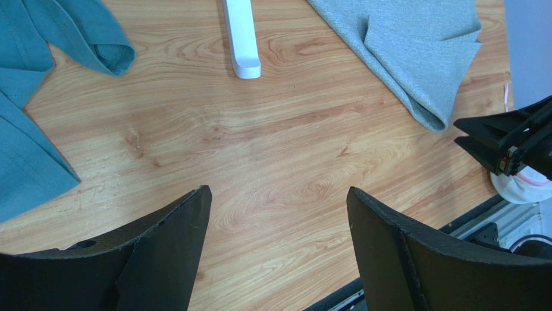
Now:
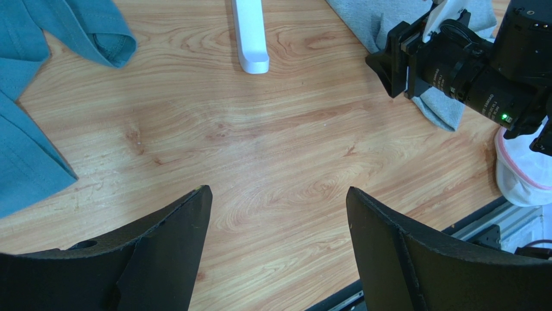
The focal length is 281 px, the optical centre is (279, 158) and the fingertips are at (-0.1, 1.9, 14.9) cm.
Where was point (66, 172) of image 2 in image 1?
[69, 175]
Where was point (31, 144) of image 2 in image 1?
[37, 149]
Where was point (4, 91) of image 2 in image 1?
[12, 100]
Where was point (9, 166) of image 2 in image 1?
[16, 170]
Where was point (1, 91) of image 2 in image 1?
[10, 100]
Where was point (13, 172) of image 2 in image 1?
[20, 176]
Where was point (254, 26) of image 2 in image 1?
[245, 34]
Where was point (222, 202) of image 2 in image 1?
[219, 203]
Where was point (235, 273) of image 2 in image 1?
[233, 272]
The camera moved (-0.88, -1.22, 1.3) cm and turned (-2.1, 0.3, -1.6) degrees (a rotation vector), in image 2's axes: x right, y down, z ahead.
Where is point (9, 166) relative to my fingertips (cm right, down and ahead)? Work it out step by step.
Same point in image 1: (16, 170)
Lens distortion: small
Without the rotation = (16, 170) rotated by (2.1, -0.3, 1.6) degrees = (13, 152)
Disparity in y = 152 - 166 = -14 px
Pixels from centre = 152 - 158 = -6 px
Depth = (focal length × move down - pixels from centre × move ahead) / disparity = (281 × (-1.22) - (-6) × 1.3) / (-14) = (-342.82 - (-7.8)) / (-14) = -335.02 / (-14) = 23.9 cm
Right of the camera ≈ -23.3 cm
Down from the camera ≈ 0.7 cm
Offset = (right, down, depth) - fingertips = (-23.3, 0.7, 23.9) - (-0.1, 1.9, 14.9) = (-23.2, -1.2, 9.0) cm
Would closing now pinch that exact spot? no
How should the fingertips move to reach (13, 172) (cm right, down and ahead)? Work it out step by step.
Same point in image 1: (20, 176)
Lens distortion: small
Without the rotation = (20, 176) rotated by (2.1, -0.3, 1.6) degrees = (17, 158)
Disparity in y = 158 - 172 = -14 px
Pixels from centre = 158 - 158 = 0 px
Depth = (focal length × move down - pixels from centre × move ahead) / disparity = (281 × (-1.22) - 0 × 1.3) / (-14) = (-342.82 - 0) / (-14) = -342.82 / (-14) = 24.5 cm
Right of the camera ≈ -23.5 cm
Down from the camera ≈ 1.3 cm
Offset = (right, down, depth) - fingertips = (-23.5, 1.3, 24.5) - (-0.1, 1.9, 14.9) = (-23.4, -0.6, 9.6) cm
Would closing now pinch that exact spot? no
